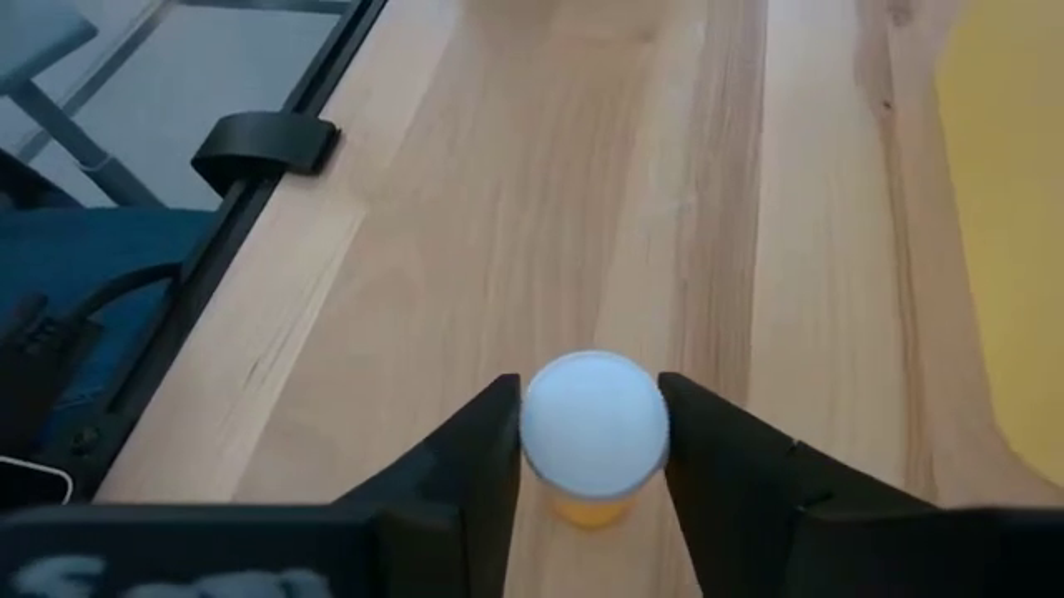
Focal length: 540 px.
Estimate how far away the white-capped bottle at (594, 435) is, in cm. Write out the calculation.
True size ≈ 2.5 cm
Endpoints: (530, 468), (664, 401)
Apparent size = √((664 − 530)² + (468 − 401)²) = 150 px
Depth = focal length × true size / apparent size = 540 × 2.5 / 150 = 9.0 cm
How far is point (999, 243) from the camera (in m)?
0.150
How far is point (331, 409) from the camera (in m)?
0.164
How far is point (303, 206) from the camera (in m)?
0.207
